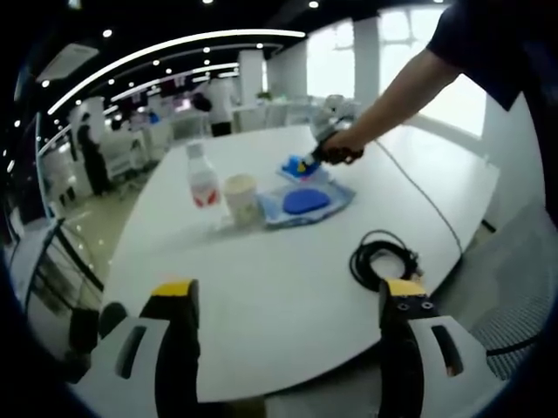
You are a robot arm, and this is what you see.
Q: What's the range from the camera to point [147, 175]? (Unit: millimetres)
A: 2605
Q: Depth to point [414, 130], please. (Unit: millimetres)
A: 1409
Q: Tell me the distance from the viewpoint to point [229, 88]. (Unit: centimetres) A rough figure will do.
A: 231
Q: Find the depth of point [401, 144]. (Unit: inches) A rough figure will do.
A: 35
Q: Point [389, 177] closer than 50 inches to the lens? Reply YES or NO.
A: YES.
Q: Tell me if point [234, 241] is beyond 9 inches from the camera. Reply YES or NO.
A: YES.
